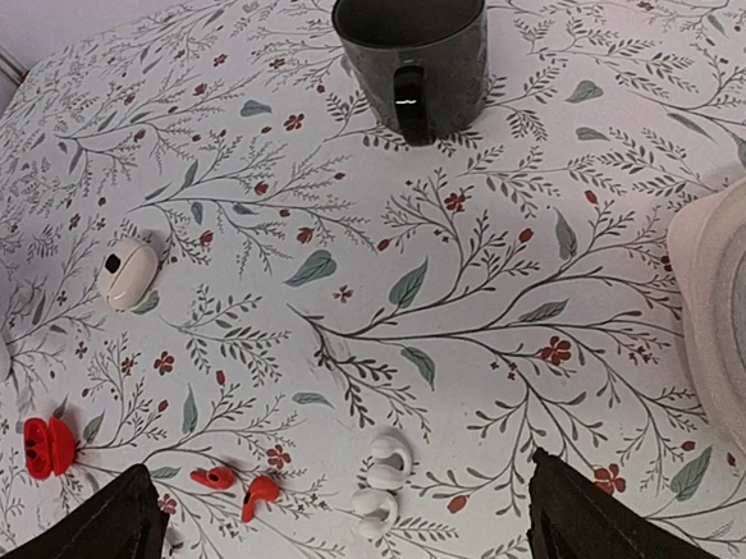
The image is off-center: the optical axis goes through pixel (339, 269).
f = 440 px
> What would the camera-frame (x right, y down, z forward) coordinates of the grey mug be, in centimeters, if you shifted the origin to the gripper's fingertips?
(4.8, -21.8, 16.5)
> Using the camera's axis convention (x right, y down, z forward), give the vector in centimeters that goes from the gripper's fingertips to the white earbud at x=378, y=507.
(1.9, 6.8, 10.3)
